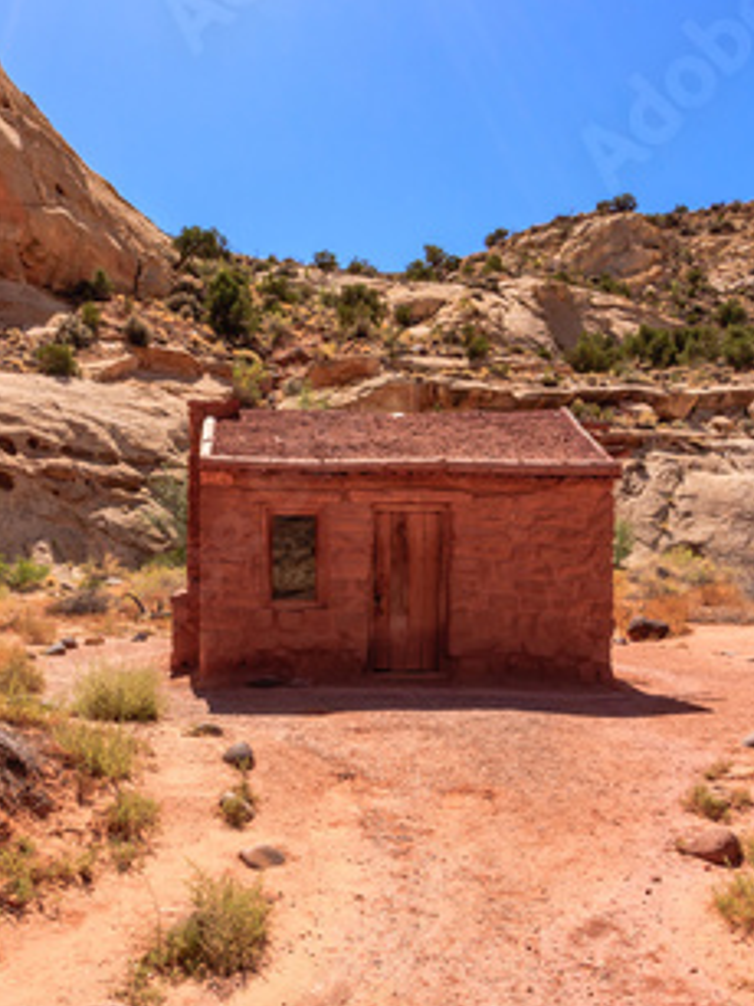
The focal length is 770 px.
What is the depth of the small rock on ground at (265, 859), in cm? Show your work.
Opposite edges: (242, 862), (284, 851)
True size ≈ 26.4 cm
Apparent size = √((284 − 242)² + (862 − 851)²) = 43 px
Depth = focal length × true size ÷ apparent size = 770 × 26.4 ÷ 43 = 472.7 cm
